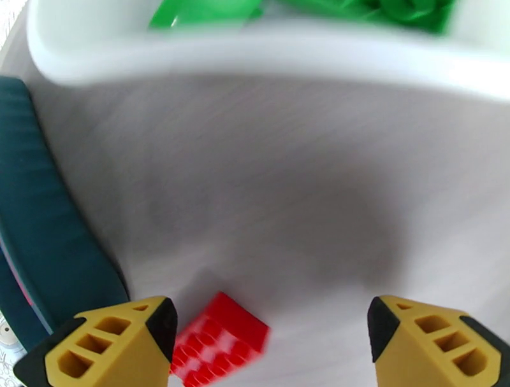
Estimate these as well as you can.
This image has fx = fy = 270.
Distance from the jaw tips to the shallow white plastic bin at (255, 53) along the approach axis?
Approx. 4 cm.
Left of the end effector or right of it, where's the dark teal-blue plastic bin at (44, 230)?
Left.
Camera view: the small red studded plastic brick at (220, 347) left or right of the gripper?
Left.
